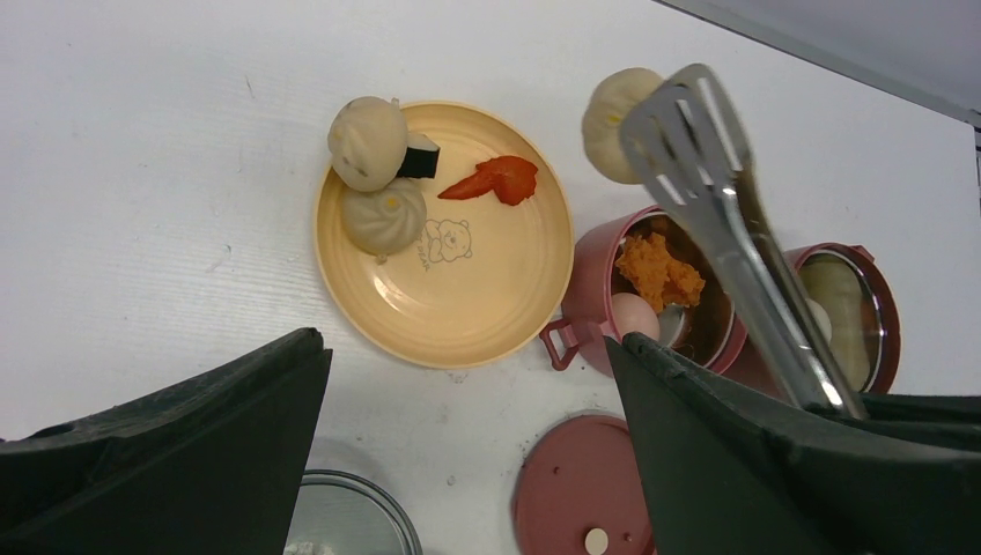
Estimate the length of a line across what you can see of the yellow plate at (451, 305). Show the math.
Physical size ~ 19.8 cm
Opposite edges: (351, 323), (542, 158)
Apparent size = sqrt((542 - 351)**2 + (323 - 158)**2) = 252 px
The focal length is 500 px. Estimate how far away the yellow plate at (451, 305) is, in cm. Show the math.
Depth = focal length * physical size / apparent size = 500 * 19.8 / 252 = 39.3 cm
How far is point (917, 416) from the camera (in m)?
0.212
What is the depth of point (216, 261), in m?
0.333
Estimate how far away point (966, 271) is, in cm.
65.4
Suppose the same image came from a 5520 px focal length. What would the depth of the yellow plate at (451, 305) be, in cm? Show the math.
Depth = focal length * physical size / apparent size = 5520 * 19.8 / 252 = 433.7 cm
